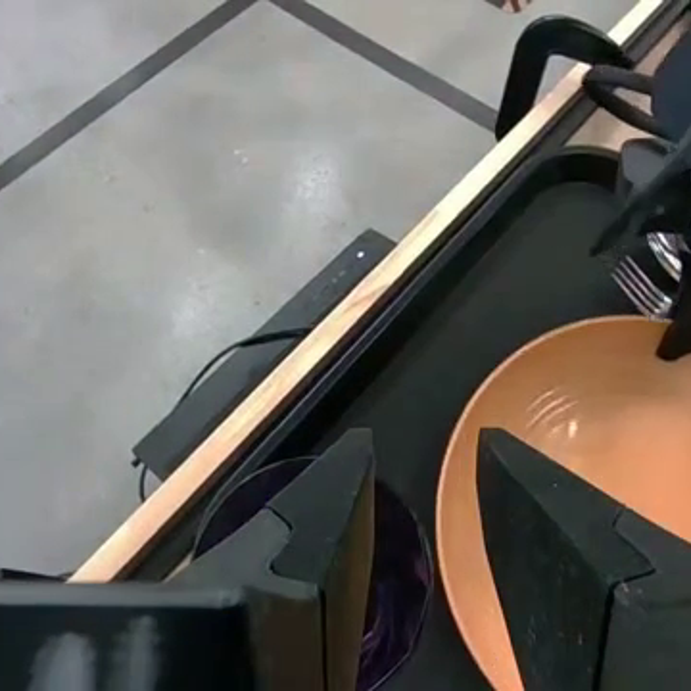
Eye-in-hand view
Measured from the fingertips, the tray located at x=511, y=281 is 38 centimetres away.
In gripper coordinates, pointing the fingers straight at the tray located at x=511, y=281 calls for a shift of 9 centimetres right and 6 centimetres down.
